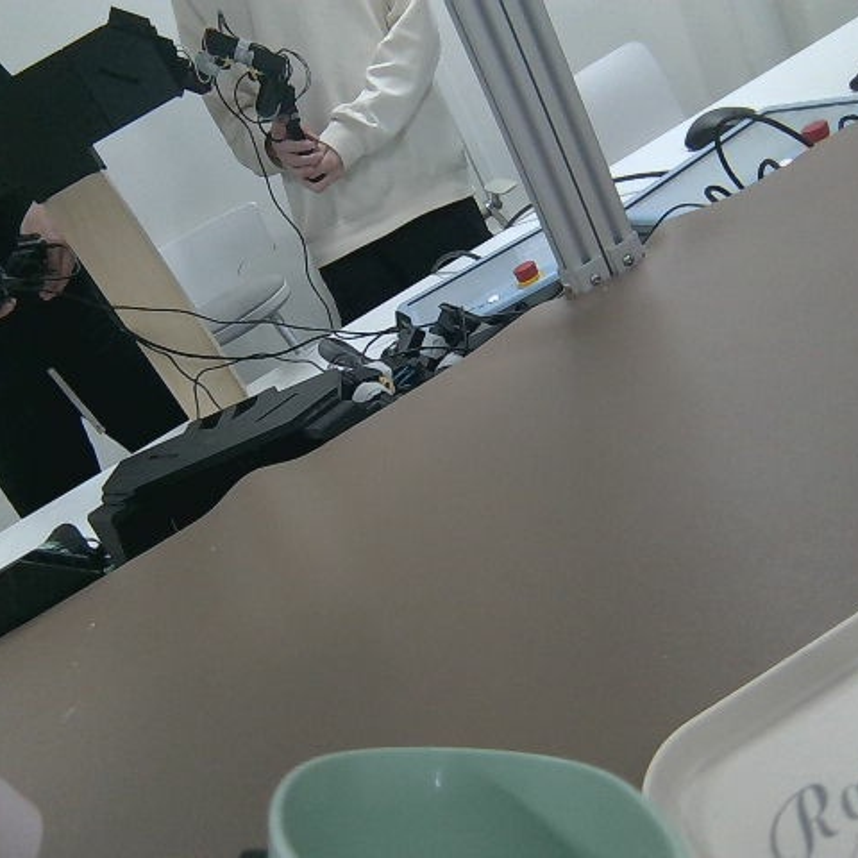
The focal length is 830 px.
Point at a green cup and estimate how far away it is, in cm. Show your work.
Position in the image: (378, 803)
Endpoints: (272, 802), (646, 802)
Span in pixels = 646 - 272 = 374 px
Actual span ≈ 8.5 cm
Depth = focal length × actual span / span in pixels = 830 × 8.5 / 374 = 18.9 cm
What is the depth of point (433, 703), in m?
0.383
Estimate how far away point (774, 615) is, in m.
0.332
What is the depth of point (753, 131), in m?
1.090
